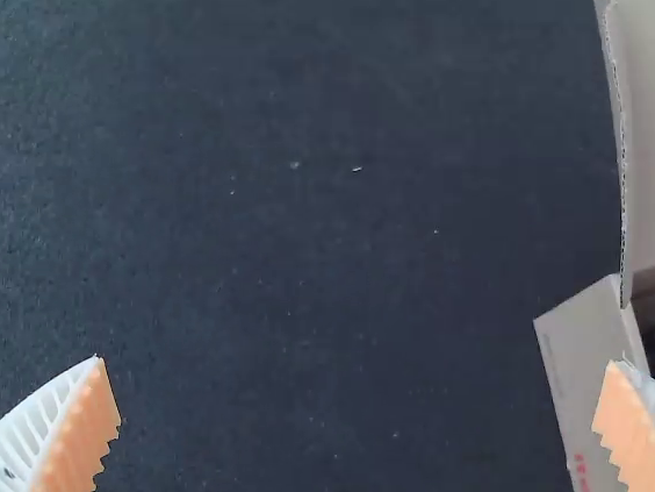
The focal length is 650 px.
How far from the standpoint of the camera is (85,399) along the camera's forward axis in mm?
111

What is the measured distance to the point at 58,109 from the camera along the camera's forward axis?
33.3 centimetres

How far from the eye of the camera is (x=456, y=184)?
13.17 inches

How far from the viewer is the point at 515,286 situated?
0.317 m

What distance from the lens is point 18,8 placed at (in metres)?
0.359

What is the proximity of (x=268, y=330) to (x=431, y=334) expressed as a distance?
7.8 cm

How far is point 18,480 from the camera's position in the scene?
0.087 meters

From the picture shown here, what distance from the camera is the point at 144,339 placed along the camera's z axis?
293mm

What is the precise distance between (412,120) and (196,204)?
0.126 metres

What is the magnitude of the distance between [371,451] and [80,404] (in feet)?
0.646

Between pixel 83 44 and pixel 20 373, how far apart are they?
0.200 metres

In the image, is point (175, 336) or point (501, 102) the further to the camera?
point (501, 102)

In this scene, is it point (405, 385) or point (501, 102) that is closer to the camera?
point (405, 385)

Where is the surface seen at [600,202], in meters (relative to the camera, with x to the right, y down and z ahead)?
(0.156, -0.026, 0.339)

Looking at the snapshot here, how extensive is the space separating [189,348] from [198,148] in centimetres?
10.6

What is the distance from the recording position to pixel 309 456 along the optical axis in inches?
11.02

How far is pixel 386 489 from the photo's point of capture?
0.277 metres

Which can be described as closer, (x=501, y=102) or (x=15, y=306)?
(x=15, y=306)

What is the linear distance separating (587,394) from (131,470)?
0.207 meters

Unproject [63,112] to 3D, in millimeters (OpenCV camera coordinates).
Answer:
(-154, -78, 332)

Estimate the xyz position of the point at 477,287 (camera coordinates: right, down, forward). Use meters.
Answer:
(0.075, 0.021, 0.315)
